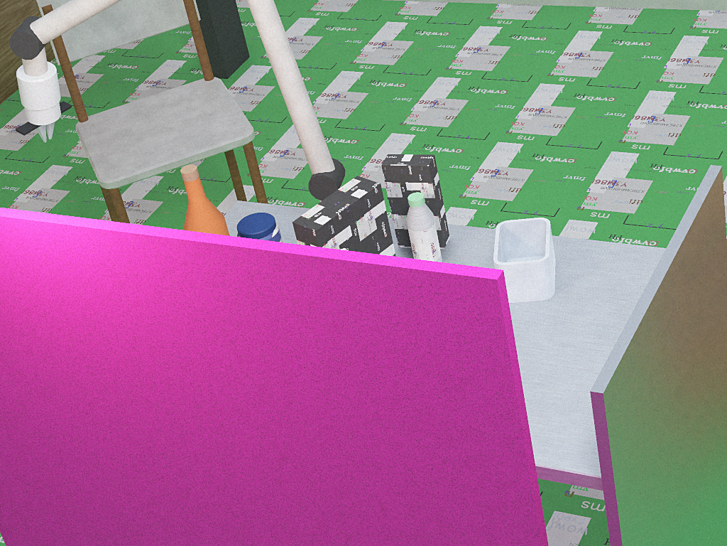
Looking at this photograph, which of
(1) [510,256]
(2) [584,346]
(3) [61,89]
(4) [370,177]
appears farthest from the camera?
(3) [61,89]

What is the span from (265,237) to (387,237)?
23.7cm

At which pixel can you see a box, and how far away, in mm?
(409, 182), 2868 mm

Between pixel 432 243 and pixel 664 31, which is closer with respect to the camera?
pixel 432 243

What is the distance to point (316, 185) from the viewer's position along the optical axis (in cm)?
292.0

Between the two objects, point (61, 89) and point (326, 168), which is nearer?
point (326, 168)

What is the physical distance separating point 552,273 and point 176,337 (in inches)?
33.10

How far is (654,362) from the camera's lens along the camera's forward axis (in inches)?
96.29

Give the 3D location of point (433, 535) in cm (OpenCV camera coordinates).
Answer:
(9.7, 36.5, 216.7)

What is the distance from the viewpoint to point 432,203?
2880mm

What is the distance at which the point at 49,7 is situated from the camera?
4.232 m

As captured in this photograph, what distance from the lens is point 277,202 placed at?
476.9 centimetres

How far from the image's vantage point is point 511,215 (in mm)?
4471

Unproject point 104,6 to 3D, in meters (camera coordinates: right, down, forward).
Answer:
(-0.465, -0.479, 2.794)

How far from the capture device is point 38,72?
2908mm

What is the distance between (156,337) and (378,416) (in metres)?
0.345

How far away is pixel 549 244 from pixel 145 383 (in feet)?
2.716

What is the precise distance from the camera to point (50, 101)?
2.939 m
